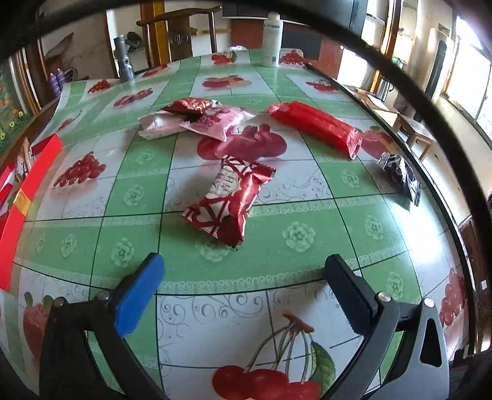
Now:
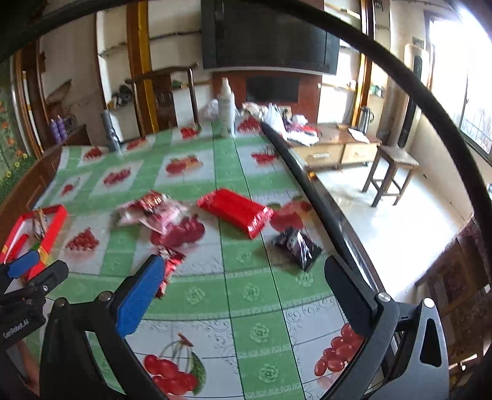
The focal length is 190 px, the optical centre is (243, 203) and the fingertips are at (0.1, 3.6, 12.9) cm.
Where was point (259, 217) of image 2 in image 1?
[352, 136]
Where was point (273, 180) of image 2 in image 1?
[342, 107]
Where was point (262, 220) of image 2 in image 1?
[355, 140]
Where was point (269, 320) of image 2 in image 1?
[401, 266]
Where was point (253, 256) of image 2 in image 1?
[361, 181]
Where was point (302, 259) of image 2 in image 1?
[411, 189]
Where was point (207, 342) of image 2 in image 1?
[335, 316]
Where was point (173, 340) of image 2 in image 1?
[275, 328]
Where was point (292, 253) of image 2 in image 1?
[401, 181]
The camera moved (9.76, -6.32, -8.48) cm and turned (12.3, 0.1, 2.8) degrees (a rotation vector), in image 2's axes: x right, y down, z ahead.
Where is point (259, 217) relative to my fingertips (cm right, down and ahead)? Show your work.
In image 1: (352, 136)
Lens distortion: too large to triangulate
Estimated depth ≈ 27.9 cm
Right of the camera = (x − centre x) × depth / focal length = (259 − 243) × 27.9 / 190 = 2.3 cm
Down from the camera = (y − centre y) × depth / focal length = (217 − 203) × 27.9 / 190 = 2.1 cm
Offset = (right, down, depth) − fingertips = (2.3, 2.1, 27.9) − (0.1, 3.6, 12.9) = (2.2, -1.5, 15.0) cm
Between the fingers? no
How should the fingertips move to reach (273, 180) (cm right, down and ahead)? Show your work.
In image 1: (342, 107)
Lens distortion: too large to triangulate
Estimated depth ≈ 36.4 cm
Right of the camera = (x − centre x) × depth / focal length = (273 − 243) × 36.4 / 190 = 5.7 cm
Down from the camera = (y − centre y) × depth / focal length = (180 − 203) × 36.4 / 190 = -4.4 cm
Offset = (right, down, depth) − fingertips = (5.7, -4.4, 36.4) − (0.1, 3.6, 12.9) = (5.6, -8.0, 23.5) cm
Between the fingers? no
